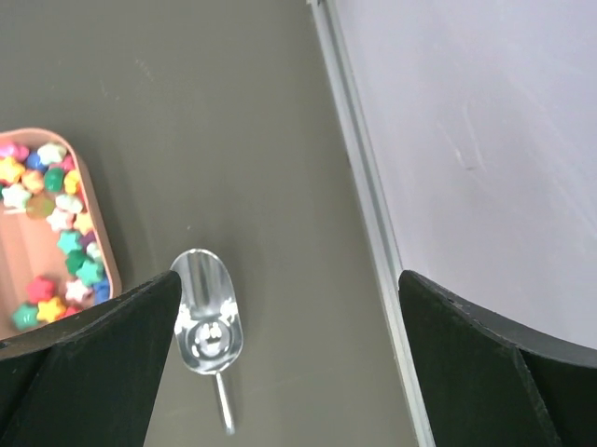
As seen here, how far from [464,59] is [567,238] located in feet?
0.554

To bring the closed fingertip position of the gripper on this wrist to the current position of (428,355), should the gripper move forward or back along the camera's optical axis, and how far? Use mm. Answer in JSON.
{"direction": "back", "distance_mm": 31}

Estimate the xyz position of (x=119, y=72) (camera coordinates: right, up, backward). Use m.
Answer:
(-0.193, 0.167, -0.392)

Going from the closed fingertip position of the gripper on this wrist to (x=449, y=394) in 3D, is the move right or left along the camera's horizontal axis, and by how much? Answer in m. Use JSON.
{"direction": "right", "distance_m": 0.046}

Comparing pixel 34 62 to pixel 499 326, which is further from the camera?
pixel 34 62

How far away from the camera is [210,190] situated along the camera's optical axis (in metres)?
0.393

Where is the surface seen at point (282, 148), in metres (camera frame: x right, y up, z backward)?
(-0.019, 0.089, -0.419)

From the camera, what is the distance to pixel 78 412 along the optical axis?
0.079 meters

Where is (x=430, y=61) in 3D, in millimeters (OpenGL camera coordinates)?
(127, 159, -349)

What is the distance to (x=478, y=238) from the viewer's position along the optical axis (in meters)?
0.332

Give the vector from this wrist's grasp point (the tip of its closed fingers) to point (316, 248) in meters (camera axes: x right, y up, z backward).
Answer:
(0.024, -0.004, -0.260)

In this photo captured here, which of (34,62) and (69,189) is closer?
(69,189)

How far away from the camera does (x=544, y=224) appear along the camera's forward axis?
0.268 meters

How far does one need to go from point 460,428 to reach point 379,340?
0.323m

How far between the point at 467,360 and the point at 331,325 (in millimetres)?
315

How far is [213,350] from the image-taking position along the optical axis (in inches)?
13.29

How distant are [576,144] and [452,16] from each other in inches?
6.22

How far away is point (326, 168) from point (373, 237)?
0.324ft

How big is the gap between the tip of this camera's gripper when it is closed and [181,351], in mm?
222

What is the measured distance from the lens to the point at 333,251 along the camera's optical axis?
412 mm

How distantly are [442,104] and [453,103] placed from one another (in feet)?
0.051

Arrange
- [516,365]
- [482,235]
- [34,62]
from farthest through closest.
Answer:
[34,62], [482,235], [516,365]

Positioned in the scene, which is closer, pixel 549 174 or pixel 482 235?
pixel 549 174

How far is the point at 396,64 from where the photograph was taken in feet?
1.311

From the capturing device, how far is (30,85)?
14.55 inches

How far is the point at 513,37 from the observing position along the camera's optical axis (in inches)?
10.38

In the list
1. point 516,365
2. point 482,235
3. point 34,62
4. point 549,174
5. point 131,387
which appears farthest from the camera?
point 34,62
